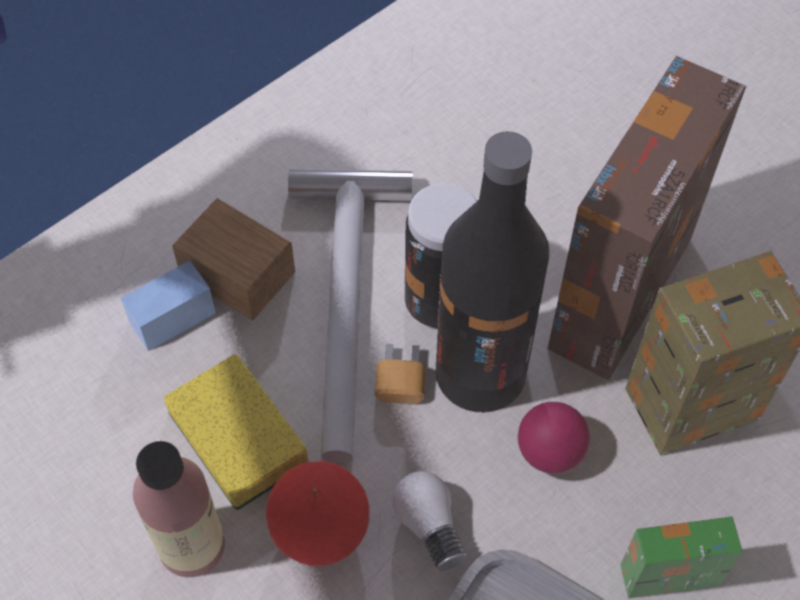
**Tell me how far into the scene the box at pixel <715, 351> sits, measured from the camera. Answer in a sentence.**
The image puts the box at pixel <715, 351> at a depth of 34.9 in.

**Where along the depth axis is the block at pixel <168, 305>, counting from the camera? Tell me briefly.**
The depth of the block at pixel <168, 305> is 41.1 in.

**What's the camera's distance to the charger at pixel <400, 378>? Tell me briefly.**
The depth of the charger at pixel <400, 378> is 40.6 in.

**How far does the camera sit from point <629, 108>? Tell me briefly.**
The distance between the lens and point <629, 108> is 47.4 in.

